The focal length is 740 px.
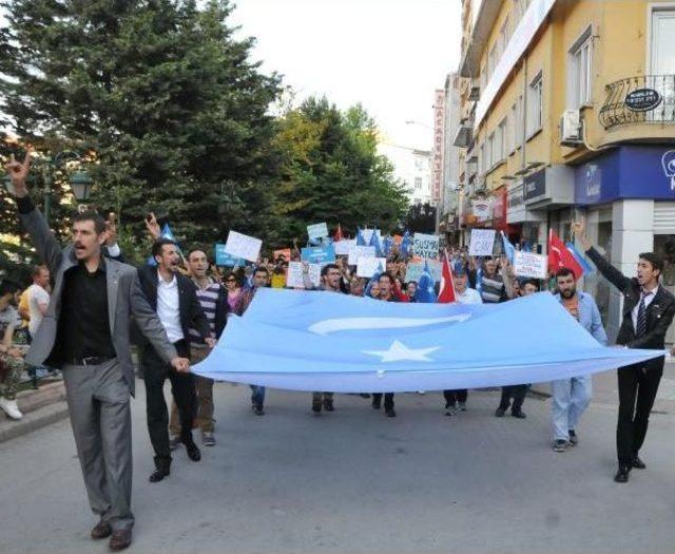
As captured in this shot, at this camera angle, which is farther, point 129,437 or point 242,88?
point 242,88

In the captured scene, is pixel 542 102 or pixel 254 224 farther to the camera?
pixel 254 224

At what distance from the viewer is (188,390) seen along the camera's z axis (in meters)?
6.85

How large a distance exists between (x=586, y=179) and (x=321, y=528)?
1391cm

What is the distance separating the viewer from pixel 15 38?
20609 mm

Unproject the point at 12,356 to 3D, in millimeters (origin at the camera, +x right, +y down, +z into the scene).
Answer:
(-3466, 843, 7875)

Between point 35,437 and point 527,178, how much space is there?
661 inches

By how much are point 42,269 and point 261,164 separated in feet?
51.4

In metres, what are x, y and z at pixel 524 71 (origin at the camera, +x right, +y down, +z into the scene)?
(5.91, -6.49, 23.33)

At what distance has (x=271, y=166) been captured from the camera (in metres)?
25.9

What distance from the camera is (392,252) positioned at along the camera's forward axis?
2236 centimetres

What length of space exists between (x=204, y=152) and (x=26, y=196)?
58.1ft

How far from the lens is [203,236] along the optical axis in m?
22.3

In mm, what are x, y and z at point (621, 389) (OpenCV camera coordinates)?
(2416, 959, 6285)

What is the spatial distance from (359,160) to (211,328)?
3632cm

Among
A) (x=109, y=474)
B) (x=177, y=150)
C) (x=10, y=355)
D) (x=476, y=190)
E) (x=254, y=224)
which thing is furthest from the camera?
(x=476, y=190)

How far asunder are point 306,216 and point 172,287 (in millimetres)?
34793

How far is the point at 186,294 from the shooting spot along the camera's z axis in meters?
6.65

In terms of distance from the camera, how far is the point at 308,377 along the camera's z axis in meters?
5.07

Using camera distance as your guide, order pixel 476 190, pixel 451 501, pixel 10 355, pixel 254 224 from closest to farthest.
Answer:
pixel 451 501
pixel 10 355
pixel 254 224
pixel 476 190

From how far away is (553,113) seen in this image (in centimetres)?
1928

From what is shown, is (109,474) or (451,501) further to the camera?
(451,501)

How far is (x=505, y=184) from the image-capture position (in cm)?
2795
